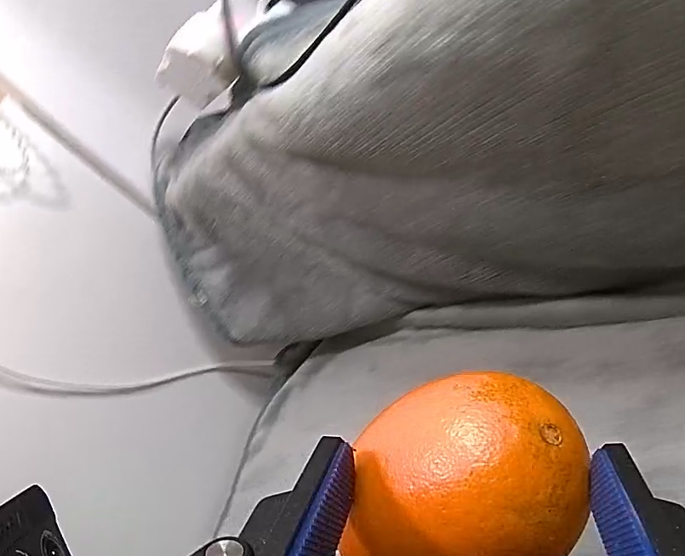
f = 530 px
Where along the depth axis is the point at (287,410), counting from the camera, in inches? 18.1 inches
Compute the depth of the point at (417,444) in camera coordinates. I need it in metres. 0.120 metres
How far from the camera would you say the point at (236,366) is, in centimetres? 49.2 centimetres
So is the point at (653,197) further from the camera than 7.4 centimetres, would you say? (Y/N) Y
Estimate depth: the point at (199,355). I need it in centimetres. 47.8 centimetres
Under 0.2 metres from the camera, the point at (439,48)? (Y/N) Y
